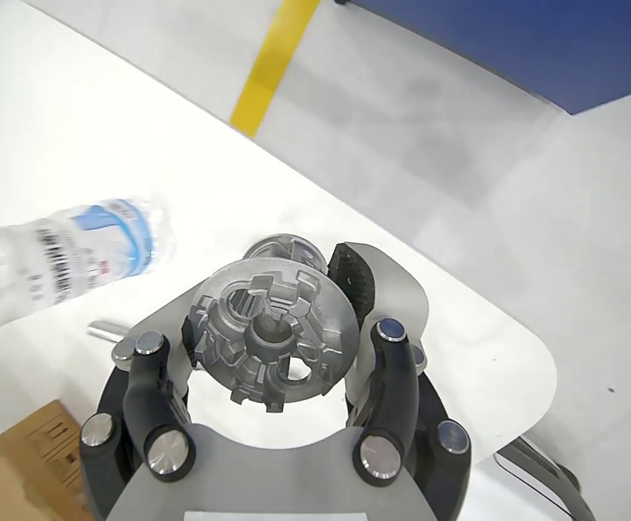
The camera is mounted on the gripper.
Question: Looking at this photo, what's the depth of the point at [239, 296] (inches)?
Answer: 3.8 inches

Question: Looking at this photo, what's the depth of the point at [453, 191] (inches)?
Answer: 29.3 inches

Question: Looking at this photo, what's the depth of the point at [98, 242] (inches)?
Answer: 6.2 inches

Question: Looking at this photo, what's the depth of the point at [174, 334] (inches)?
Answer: 3.6 inches

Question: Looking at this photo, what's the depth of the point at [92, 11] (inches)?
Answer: 33.5 inches

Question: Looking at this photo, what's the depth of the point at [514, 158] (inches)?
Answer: 27.3 inches

